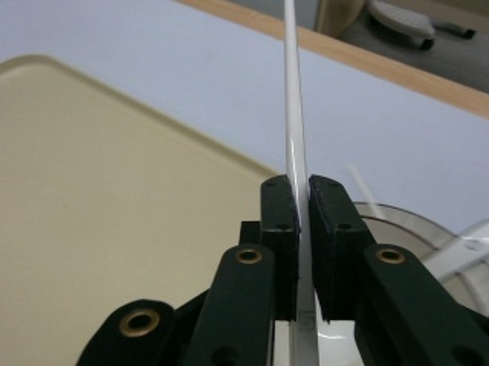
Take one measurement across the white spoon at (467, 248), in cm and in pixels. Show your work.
Physical span ≈ 1.7 cm
Endpoints: (460, 233), (476, 264)
Span in pixels = √((476 - 460)² + (264 - 233)²) = 35 px
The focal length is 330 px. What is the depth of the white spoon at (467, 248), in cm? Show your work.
Depth = focal length × physical span / span in pixels = 330 × 1.7 / 35 = 16.0 cm
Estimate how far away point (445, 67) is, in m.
1.59
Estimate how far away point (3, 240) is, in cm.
24.5
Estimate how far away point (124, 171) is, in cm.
29.4
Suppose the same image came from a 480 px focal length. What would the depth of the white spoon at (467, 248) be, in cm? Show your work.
Depth = focal length × physical span / span in pixels = 480 × 1.7 / 35 = 23.3 cm
